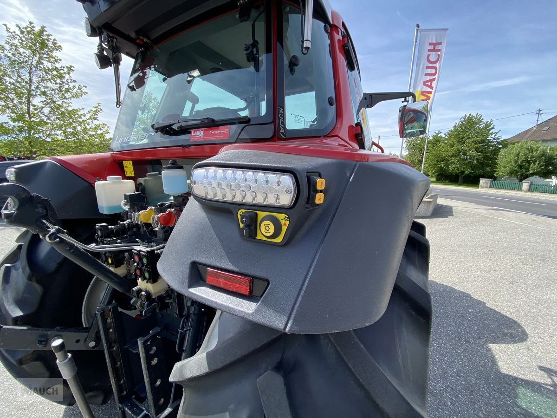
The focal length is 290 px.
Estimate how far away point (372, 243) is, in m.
0.840
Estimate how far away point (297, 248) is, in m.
0.797
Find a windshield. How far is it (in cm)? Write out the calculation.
Pixel: (199, 86)
Endpoints: (112, 138), (269, 47)
Size in the image = √((269 − 112)² + (138 − 47)²) = 181 px
Actual size ≈ 91.9 cm
Depth = focal length × actual size ÷ size in the image = 290 × 91.9 ÷ 181 = 147.2 cm
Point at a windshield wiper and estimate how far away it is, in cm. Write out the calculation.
Pixel: (195, 123)
Endpoints: (153, 128), (249, 119)
Size in the image = √((249 − 153)² + (128 − 119)²) = 96 px
Actual size ≈ 46.0 cm
Depth = focal length × actual size ÷ size in the image = 290 × 46.0 ÷ 96 = 139.0 cm
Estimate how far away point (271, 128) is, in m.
1.240
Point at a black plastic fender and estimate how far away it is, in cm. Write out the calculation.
Pixel: (311, 251)
Endpoints: (159, 271), (411, 222)
Size in the image = √((411 − 159)² + (271 − 222)²) = 257 px
Actual size ≈ 71.9 cm
Depth = focal length × actual size ÷ size in the image = 290 × 71.9 ÷ 257 = 81.1 cm
